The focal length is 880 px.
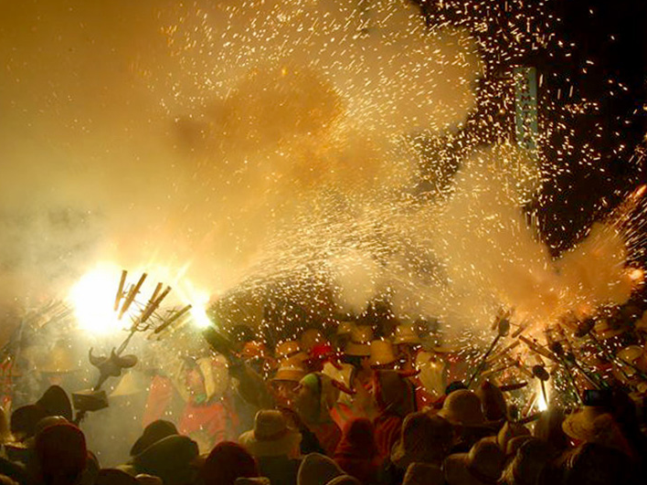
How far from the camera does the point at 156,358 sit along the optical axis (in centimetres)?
683

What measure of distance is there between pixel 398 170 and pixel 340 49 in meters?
1.46

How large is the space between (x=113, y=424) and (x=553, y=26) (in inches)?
441

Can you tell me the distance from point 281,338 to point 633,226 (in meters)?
6.23

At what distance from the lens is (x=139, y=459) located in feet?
13.6

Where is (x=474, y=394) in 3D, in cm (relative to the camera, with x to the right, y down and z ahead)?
(79, 79, 460)

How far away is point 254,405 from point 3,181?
3208 mm

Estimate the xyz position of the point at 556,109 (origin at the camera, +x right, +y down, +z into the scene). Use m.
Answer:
(4.01, -2.29, 15.03)

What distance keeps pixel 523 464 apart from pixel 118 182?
18.3ft

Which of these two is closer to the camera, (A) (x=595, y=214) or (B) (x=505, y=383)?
(B) (x=505, y=383)

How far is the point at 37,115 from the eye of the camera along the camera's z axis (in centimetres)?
756

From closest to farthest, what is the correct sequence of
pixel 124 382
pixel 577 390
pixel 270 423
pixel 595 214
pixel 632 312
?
pixel 270 423 < pixel 577 390 < pixel 124 382 < pixel 632 312 < pixel 595 214

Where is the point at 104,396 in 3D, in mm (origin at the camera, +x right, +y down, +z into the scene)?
(-1226, 865, 4969)

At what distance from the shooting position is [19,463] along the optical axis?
12.4ft

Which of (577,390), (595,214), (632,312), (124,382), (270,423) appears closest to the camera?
(270,423)

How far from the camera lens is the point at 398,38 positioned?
7.85 metres

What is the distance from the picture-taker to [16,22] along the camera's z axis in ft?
24.0

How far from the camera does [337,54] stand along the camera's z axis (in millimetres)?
7845

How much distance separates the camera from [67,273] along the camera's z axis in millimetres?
7620

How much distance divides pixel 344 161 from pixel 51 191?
8.75 ft

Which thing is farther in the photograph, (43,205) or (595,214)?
(595,214)

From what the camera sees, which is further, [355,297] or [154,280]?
[355,297]

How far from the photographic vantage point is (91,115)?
7.71 m
